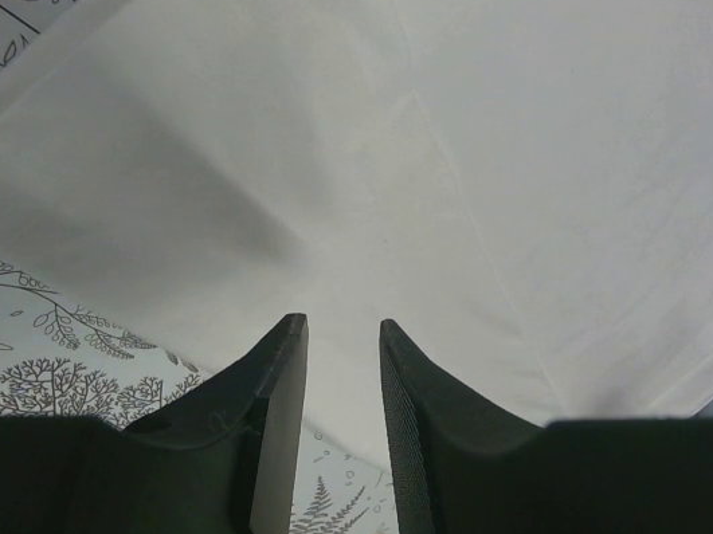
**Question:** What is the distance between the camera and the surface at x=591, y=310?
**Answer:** About 33 cm from the camera.

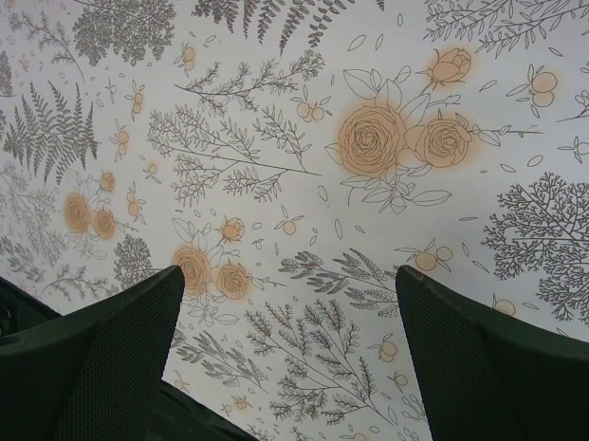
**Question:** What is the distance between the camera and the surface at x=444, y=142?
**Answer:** About 20 cm from the camera.

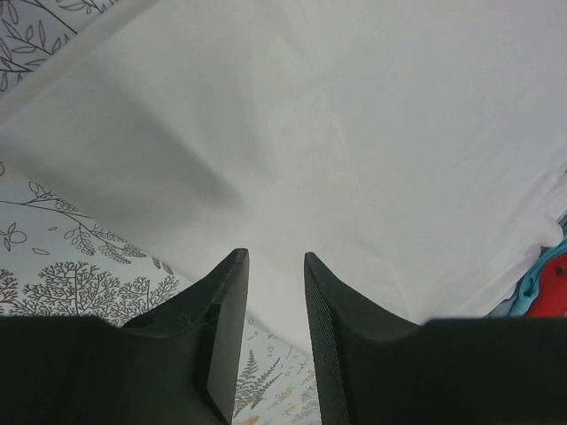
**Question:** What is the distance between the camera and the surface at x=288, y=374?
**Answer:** About 33 cm from the camera.

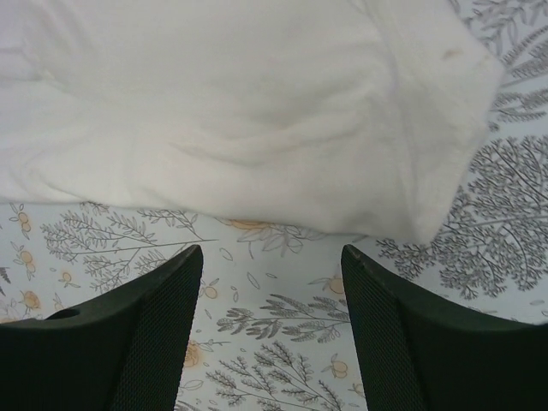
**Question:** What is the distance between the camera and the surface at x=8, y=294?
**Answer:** About 30 cm from the camera.

